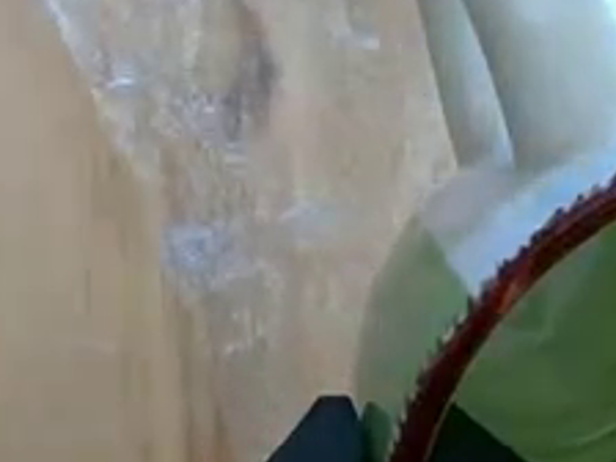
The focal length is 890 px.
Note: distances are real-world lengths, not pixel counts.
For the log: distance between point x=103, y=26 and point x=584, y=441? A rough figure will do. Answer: My estimate is 20 cm.
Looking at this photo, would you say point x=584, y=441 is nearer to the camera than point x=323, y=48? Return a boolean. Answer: true
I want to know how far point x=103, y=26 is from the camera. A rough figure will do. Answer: It's 28 cm away.
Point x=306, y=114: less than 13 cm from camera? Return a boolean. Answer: false
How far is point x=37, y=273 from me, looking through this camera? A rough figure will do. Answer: It's about 25 cm away.
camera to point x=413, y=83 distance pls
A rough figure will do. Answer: Approximately 28 cm.
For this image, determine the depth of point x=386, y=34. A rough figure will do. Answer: Estimated at 29 cm.
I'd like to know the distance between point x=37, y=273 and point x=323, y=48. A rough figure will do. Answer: approx 11 cm
